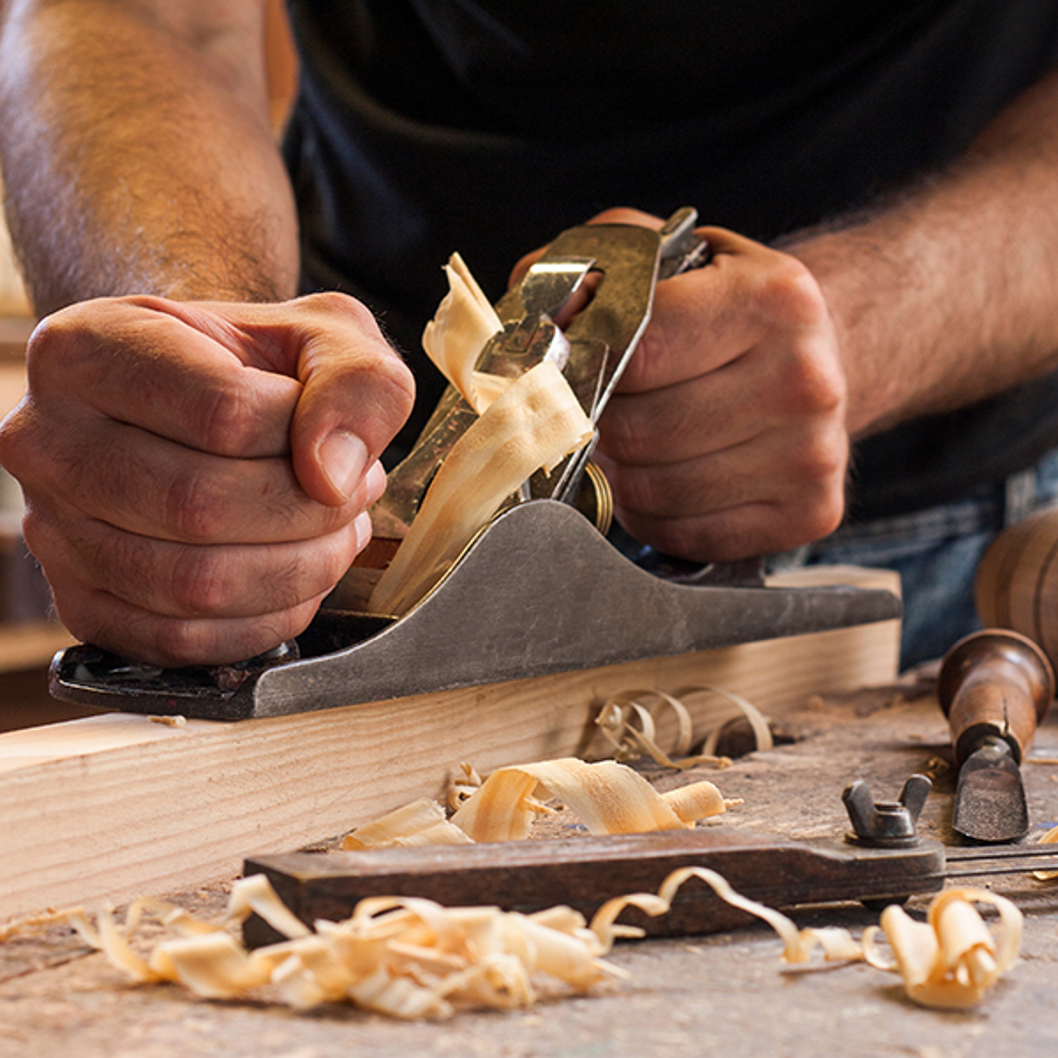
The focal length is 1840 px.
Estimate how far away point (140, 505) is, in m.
0.452
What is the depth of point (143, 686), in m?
0.464
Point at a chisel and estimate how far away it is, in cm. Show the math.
Location: (993, 727)
Endpoints: (990, 841), (997, 630)
Span in the image = √((997 - 990)² + (841 - 630)²) = 211 px
Actual span ≈ 6.3 cm
Distance = focal length · actual span / span in the image = 1840 · 6.3 / 211 = 54.9 cm
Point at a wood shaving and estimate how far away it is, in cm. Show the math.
Location: (526, 801)
Endpoints: (342, 843), (734, 801)
Span in the image = √((734 - 342)² + (843 - 801)²) = 394 px
Actual span ≈ 9.7 cm
Distance = focal length · actual span / span in the image = 1840 · 9.7 / 394 = 45.3 cm
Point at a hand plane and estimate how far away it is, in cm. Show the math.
Location: (515, 556)
Endpoints: (57, 697), (706, 260)
Span in the image = √((706 - 57)² + (697 - 260)²) = 782 px
Actual span ≈ 23.3 cm
Distance = focal length · actual span / span in the image = 1840 · 23.3 / 782 = 54.8 cm
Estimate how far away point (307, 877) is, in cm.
37.8
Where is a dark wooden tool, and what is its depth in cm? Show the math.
Location: (603, 875)
Endpoints: (249, 870), (942, 870)
Span in the image = 942 - 249 = 693 px
Actual span ≈ 14.9 cm
Distance = focal length · actual span / span in the image = 1840 · 14.9 / 693 = 39.6 cm
